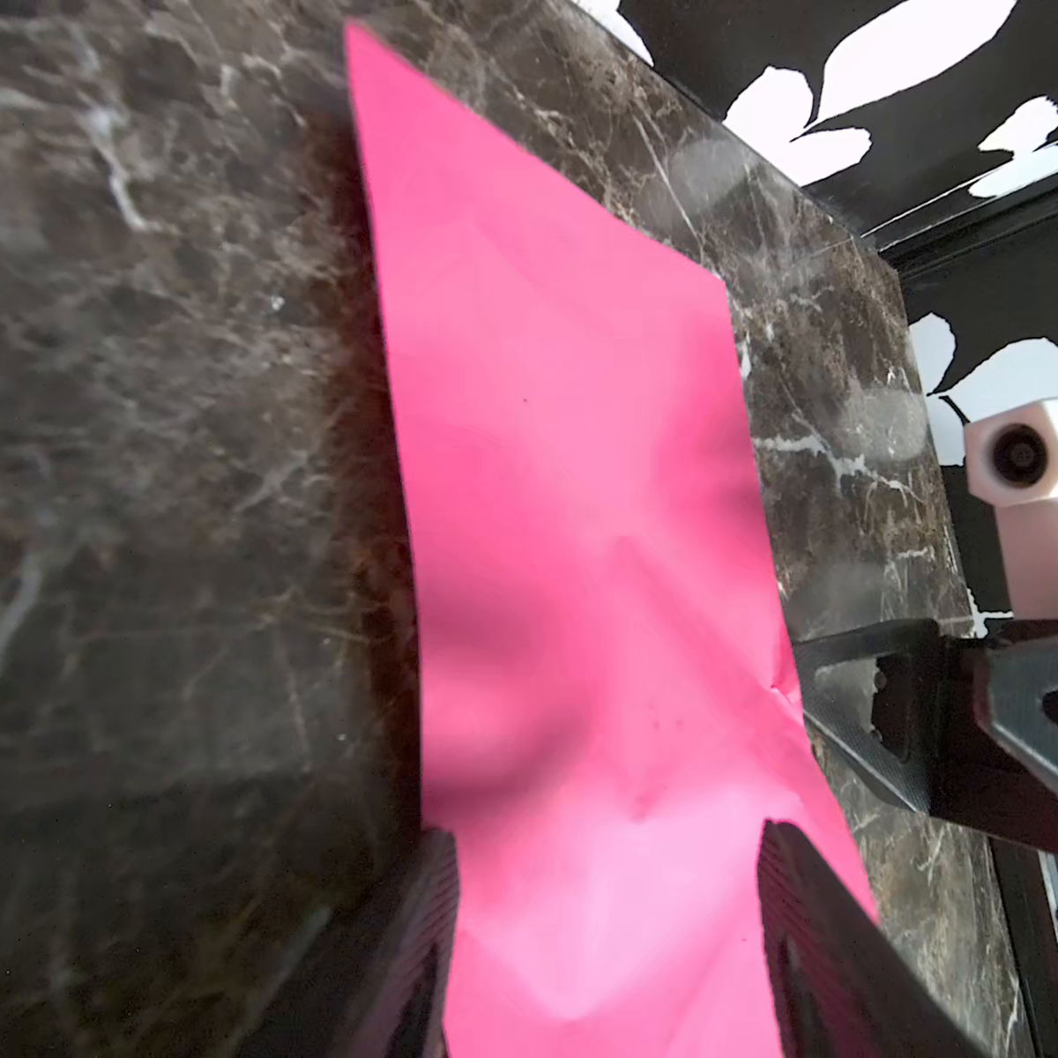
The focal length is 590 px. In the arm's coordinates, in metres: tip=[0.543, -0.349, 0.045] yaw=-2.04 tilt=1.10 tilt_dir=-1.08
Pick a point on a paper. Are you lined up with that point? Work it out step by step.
Paper: at (616, 755)
Going straight down, the gripper lands at: (515, 836)
Offset right in the image ~ 0.026 m
Offset up in the image ~ 0.012 m
Image right, in the arm's axes = (cos(yaw), sin(yaw)) = (cos(-2.04), sin(-2.04)) = (-0.452, -0.892)
Image up, in the arm's axes = (-sin(yaw), cos(yaw)) = (0.892, -0.452)
Move = offset right * image right + offset up * image up = 0.026 * (-0.452, -0.892) + 0.012 * (0.892, -0.452) = (-0.001, -0.029) m
Target = tip + move = (0.543, -0.349) + (-0.001, -0.029) = (0.542, -0.378) m
Length of the move = sqrt((-0.001)**2 + (-0.029)**2) = 0.029 m
Lined up (within 0.02 m)? 0.029 >= 0.02, so no
